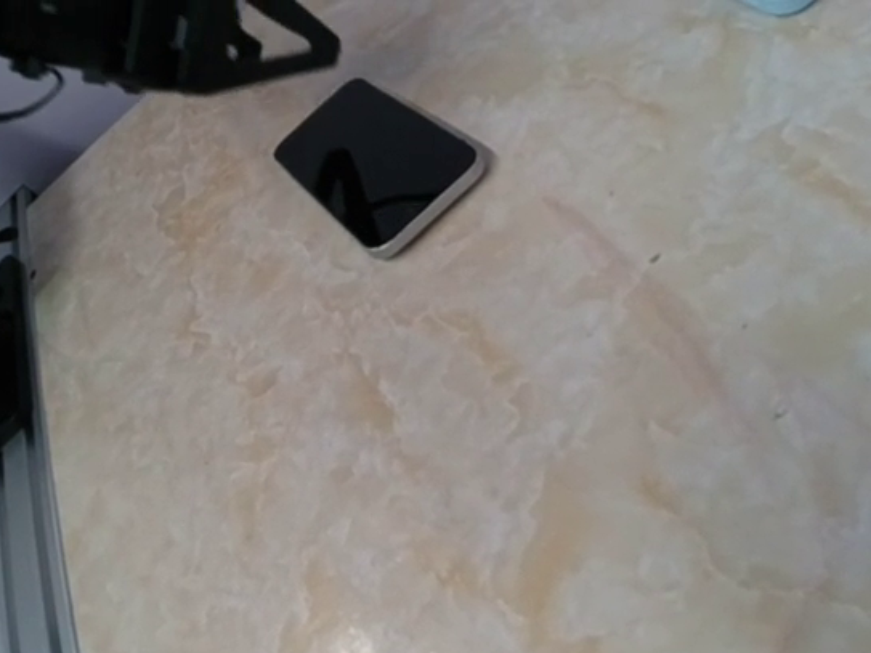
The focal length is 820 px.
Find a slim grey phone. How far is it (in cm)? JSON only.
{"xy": [384, 167], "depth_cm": 40.5}
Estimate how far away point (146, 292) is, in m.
0.492
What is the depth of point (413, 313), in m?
0.356
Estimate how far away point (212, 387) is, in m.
0.409
